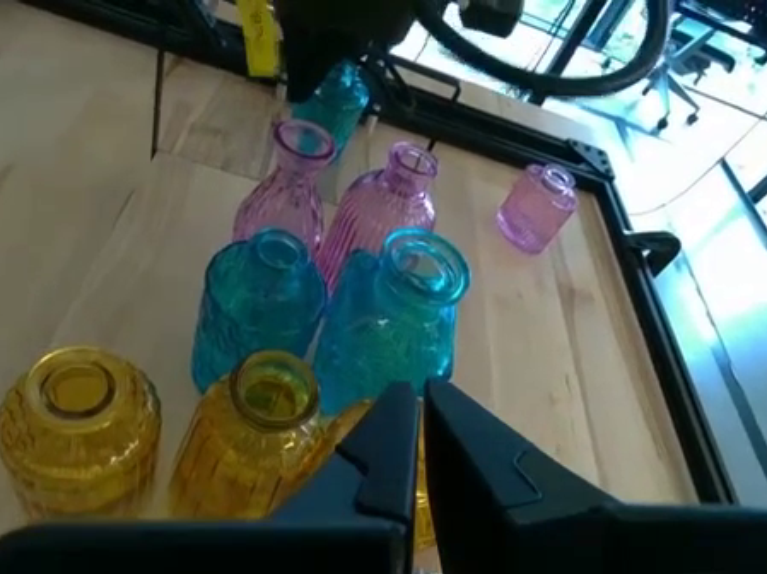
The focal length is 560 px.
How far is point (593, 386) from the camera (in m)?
0.502
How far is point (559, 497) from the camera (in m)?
0.062
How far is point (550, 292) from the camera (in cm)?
56.6
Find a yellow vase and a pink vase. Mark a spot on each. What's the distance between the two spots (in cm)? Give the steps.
Yellow vase: at (79, 415), depth ~ 20.4 cm
Pink vase: at (383, 202), depth ~ 32.4 cm
Gap across the image ~ 15.4 cm
Depth gap = 32.4 - 20.4 = 12.0 cm
Straight-line distance = sqrt(gap across the image**2 + depth gap**2) = sqrt(15.4**2 + 12.0**2) = 19.5 cm
